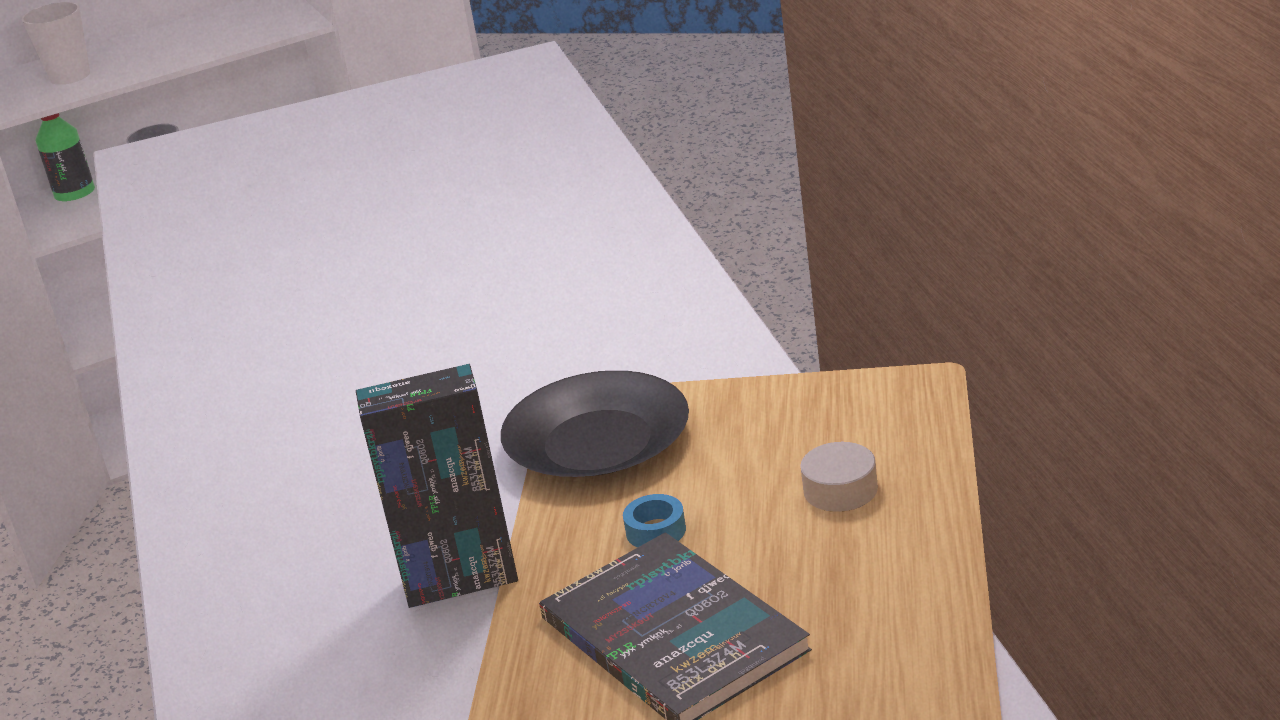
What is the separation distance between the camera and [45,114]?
2968 mm

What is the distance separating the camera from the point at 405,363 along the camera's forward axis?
182.1 centimetres

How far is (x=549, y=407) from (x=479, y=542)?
23.8 cm

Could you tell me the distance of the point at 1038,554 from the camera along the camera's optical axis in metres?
2.15

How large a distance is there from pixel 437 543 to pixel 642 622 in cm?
17.3

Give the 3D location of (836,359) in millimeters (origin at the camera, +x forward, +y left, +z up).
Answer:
(2736, -278, 1)

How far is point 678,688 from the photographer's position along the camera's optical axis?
134.8 centimetres

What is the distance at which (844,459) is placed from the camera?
153.5cm

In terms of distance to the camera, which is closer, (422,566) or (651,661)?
(651,661)

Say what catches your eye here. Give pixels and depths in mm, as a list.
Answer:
- book [674, 629]: 1404 mm
- box [437, 484]: 1444 mm

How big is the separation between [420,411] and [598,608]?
0.20 meters

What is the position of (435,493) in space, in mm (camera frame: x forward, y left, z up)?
(1447, 153, -100)

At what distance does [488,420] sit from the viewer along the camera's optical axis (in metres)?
1.72

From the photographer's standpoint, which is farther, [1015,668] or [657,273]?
[657,273]

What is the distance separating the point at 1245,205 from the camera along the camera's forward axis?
58.98 inches

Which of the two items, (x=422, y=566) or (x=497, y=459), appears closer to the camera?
(x=422, y=566)

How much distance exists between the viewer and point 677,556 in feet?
4.85

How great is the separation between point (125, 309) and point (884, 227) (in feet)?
3.01
